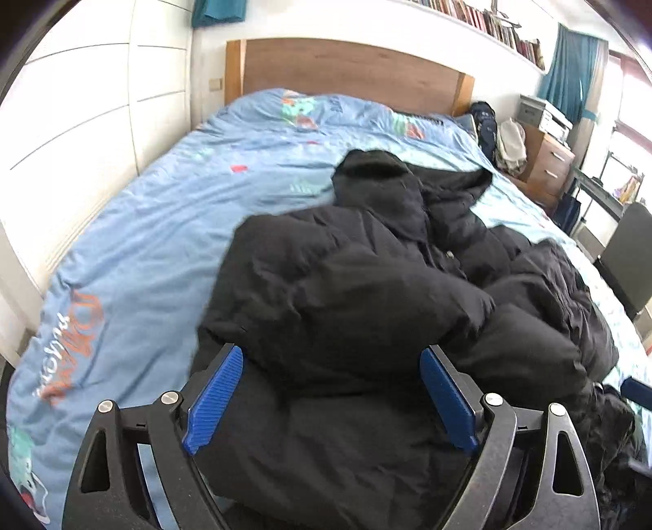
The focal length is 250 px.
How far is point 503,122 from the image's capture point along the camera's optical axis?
4.041 ft

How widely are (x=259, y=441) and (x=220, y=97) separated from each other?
5.762 feet

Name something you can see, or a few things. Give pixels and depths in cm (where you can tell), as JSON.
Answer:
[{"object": "blue bed", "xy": [163, 212], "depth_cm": 37.1}, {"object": "wooden headboard", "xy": [346, 69], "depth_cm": 108.4}, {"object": "dark bag", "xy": [485, 122], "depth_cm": 114.7}, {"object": "dark chair", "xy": [628, 253]}, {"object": "wooden dresser", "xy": [546, 163]}, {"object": "large black puffer jacket", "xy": [387, 294]}]

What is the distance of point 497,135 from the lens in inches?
47.93

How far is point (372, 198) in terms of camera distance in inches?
12.70

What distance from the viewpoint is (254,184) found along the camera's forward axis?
1.504 feet

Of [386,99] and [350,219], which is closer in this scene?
[350,219]

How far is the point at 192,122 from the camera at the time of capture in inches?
49.38

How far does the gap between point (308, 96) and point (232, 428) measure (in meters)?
1.410

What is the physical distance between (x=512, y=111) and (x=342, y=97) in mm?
1347

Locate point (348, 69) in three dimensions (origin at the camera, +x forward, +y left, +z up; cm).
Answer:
(108.4, -10.1, 120.1)

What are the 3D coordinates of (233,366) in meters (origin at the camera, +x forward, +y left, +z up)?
(0.100, 0.043, -0.039)

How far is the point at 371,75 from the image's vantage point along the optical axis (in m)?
1.109

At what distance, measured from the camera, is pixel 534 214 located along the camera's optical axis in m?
0.640

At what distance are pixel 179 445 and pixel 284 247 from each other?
143 mm

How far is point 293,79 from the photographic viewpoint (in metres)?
1.108

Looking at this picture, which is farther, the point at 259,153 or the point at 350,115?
the point at 350,115

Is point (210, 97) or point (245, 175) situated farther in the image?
point (210, 97)
